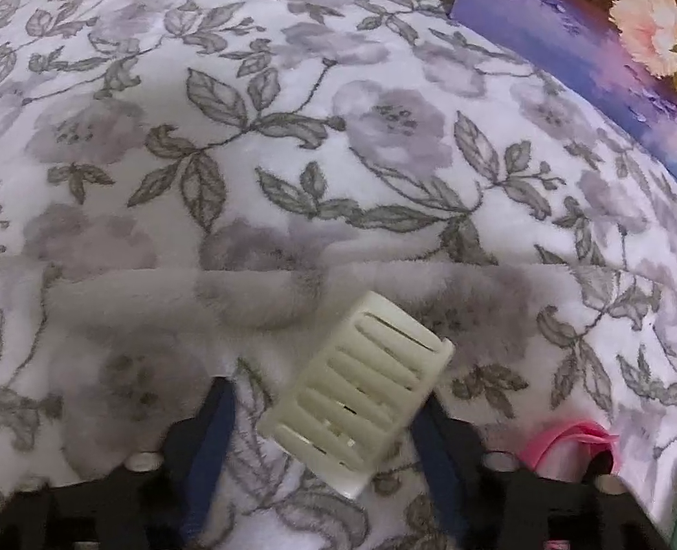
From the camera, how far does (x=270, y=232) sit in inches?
6.41

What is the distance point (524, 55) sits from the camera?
0.882 ft

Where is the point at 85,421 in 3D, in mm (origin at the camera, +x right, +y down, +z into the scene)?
(-93, 54, 117)

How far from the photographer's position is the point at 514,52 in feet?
0.885

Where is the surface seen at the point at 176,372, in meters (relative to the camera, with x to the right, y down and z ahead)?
(-0.058, 0.035, 0.132)

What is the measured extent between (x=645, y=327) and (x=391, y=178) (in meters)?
0.174

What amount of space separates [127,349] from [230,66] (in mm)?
167

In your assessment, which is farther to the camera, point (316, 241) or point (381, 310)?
point (316, 241)

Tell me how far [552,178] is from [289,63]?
171mm

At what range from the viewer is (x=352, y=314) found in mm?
111

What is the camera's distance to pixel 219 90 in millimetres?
193

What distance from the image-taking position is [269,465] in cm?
12.6

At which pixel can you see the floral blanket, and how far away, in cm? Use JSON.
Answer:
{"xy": [255, 132], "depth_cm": 18.4}

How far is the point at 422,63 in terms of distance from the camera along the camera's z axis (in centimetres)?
23.4

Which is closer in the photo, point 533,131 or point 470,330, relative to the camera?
point 470,330

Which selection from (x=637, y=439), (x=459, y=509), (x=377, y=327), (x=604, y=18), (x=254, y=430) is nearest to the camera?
(x=459, y=509)

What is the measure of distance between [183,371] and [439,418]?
0.090 meters

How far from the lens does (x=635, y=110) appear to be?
24.6cm
